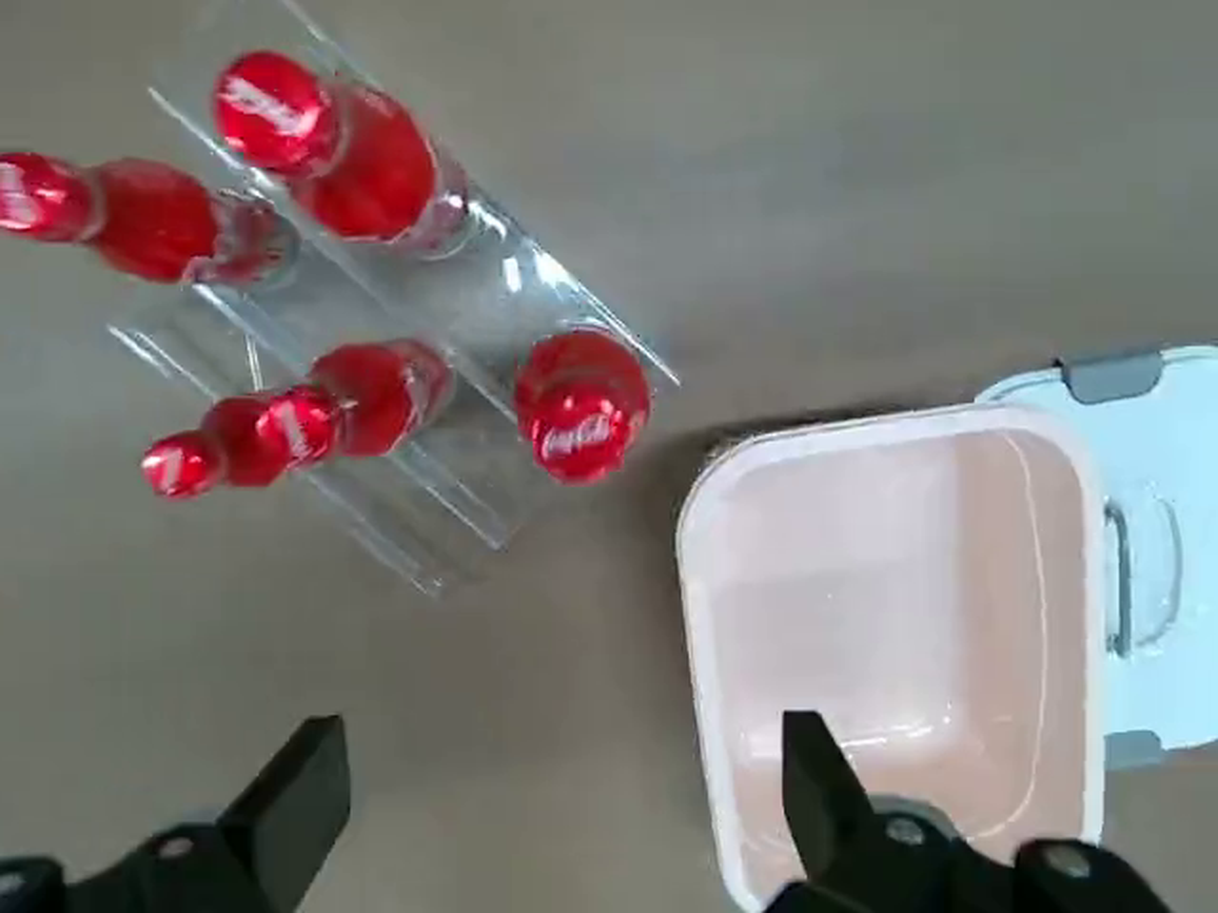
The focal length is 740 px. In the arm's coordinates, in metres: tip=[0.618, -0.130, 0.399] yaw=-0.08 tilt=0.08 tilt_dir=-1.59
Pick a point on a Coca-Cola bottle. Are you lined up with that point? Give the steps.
Coca-Cola bottle: pixel (349, 151)
Where the gripper would land: (598, 430)
Error right in the picture ≈ -0.066 m
Error up in the picture ≈ 0.130 m
Picture right, in the arm's axes = (cos(yaw), sin(yaw)) = (cos(-0.08), sin(-0.08)) = (0.997, -0.080)
Picture up, in the arm's axes = (-sin(yaw), cos(yaw)) = (0.080, 0.997)
Move = error right · picture right + error up · picture up = -0.066 · (0.997, -0.080) + 0.130 · (0.080, 0.997) = (-0.055, 0.135) m
Goal = tip + move = (0.618, -0.130) + (-0.055, 0.135) = (0.563, 0.005) m
Distance to move = √((-0.055)² + 0.135²) = 0.146 m
Lined up (within 0.02 m)? 0.146 ≥ 0.02, so no
